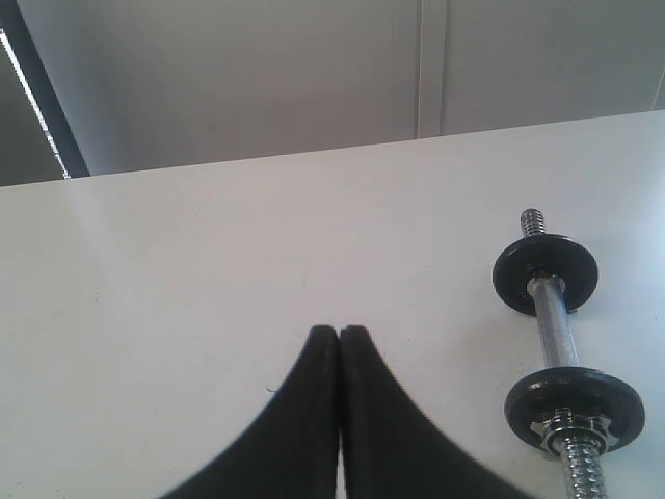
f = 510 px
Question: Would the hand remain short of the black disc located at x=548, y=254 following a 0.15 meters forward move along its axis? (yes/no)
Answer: yes

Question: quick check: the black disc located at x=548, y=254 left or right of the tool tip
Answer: That's right.

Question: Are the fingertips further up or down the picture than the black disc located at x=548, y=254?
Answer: The fingertips are further down in the picture.

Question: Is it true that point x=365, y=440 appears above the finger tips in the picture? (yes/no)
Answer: No.

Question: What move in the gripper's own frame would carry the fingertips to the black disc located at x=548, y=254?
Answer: It's 0.194 meters right, 0.114 meters down and 0.325 meters forward in the gripper's frame.

